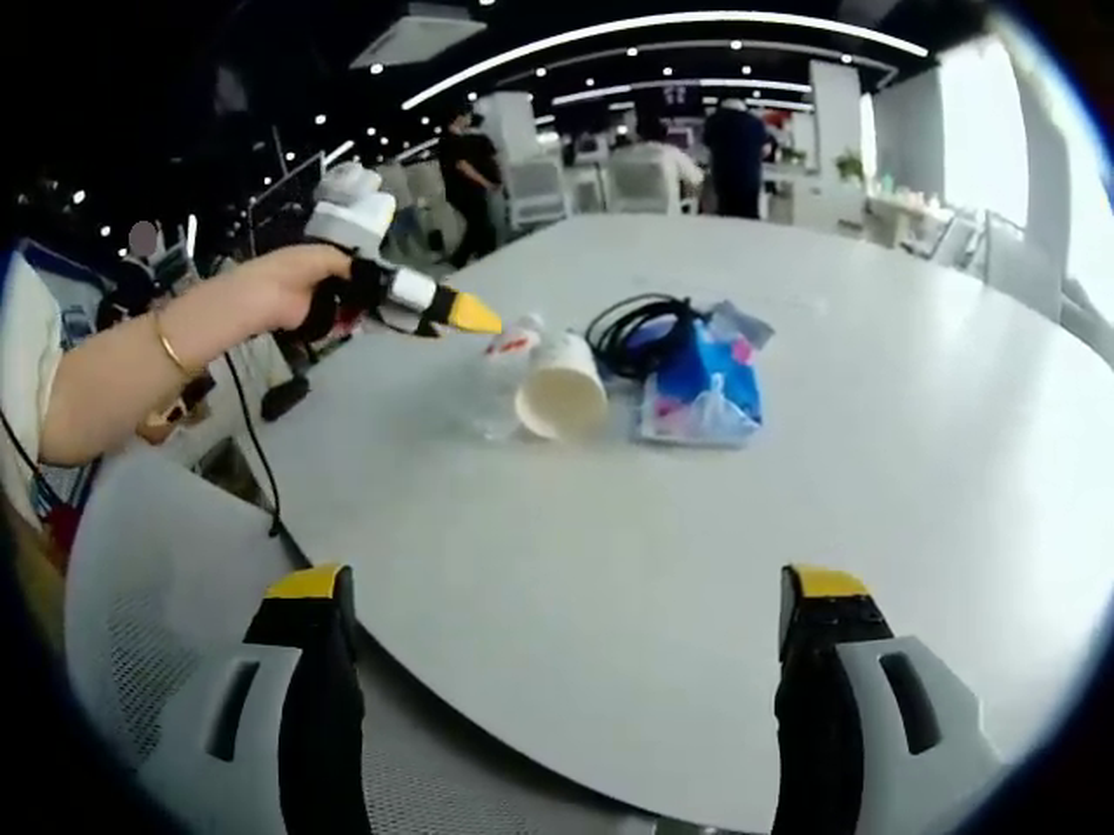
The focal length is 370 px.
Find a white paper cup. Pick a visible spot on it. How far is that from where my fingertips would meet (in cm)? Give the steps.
Where the fingertips would meet: pixel (595, 561), depth ≈ 12.8 cm
White paper cup: pixel (563, 399), depth ≈ 28.5 cm
Ahead = object depth − fingertip depth = 28.5 − 12.8 = 15.7 cm
Right of the fingertips ≈ -1.2 cm
Down from the fingertips ≈ -6.4 cm
Total distance = √(ahead² + right² + down²) = √(15.7² + (-1.2)² + (-6.4)²) = 17.0 cm
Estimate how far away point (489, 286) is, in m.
0.657
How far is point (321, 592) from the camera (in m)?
0.078
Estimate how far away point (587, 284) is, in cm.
57.5
